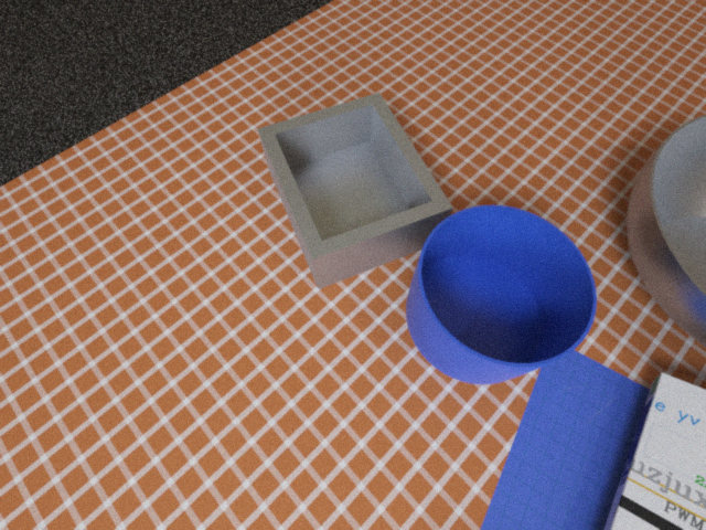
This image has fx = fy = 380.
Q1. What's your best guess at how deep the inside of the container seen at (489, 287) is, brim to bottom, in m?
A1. 0.052

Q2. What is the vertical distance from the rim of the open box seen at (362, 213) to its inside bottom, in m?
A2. 0.032

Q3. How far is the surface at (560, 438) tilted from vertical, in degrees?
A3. 90

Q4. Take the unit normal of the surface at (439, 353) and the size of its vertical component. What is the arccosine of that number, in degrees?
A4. 89

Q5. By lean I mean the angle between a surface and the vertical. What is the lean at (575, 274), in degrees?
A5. 0

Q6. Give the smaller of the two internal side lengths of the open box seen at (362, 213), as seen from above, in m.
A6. 0.067

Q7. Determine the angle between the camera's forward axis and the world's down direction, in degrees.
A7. 26

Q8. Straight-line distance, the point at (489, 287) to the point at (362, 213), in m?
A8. 0.092

